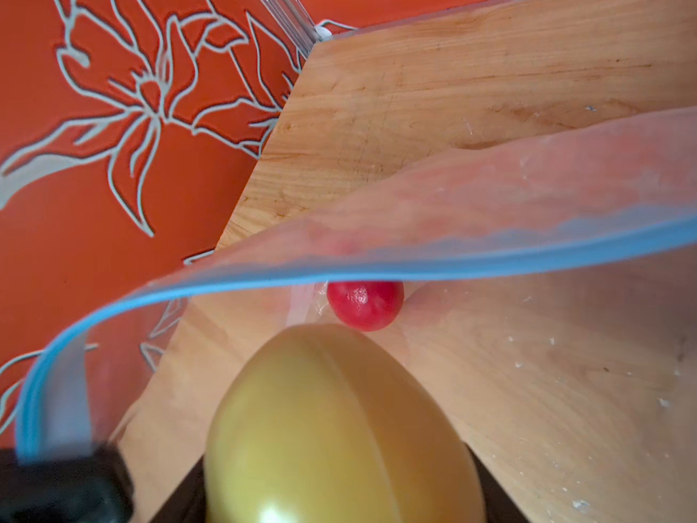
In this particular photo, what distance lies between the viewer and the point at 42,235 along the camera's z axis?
1.405ft

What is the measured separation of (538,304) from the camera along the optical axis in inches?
10.77

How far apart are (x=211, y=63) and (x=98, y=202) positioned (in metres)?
0.250

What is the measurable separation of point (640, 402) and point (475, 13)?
40.0cm

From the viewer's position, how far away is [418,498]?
6.5cm

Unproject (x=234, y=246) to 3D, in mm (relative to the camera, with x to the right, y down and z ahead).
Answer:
(-166, -21, 511)

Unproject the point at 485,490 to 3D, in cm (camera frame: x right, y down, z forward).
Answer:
(2.8, 4.4, 7.6)

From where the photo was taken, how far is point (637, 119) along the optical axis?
0.920 ft

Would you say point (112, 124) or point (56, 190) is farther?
point (112, 124)

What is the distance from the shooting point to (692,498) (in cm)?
20.0

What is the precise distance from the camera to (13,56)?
37.4cm

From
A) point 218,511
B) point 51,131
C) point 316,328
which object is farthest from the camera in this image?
point 51,131

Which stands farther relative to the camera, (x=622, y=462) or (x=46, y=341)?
(x=46, y=341)

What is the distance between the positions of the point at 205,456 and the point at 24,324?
0.514 meters

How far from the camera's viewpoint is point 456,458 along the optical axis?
0.074 meters

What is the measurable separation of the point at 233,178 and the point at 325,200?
0.767ft

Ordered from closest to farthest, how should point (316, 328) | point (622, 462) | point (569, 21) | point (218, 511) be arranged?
point (218, 511), point (316, 328), point (622, 462), point (569, 21)

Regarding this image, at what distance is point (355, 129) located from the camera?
45.9cm

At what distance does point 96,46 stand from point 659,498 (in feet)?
2.119

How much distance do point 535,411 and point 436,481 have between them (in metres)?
0.222

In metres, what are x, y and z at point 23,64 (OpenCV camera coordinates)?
(-0.359, -0.204, 0.382)

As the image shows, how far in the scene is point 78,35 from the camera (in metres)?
0.411

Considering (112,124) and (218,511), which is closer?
(218,511)
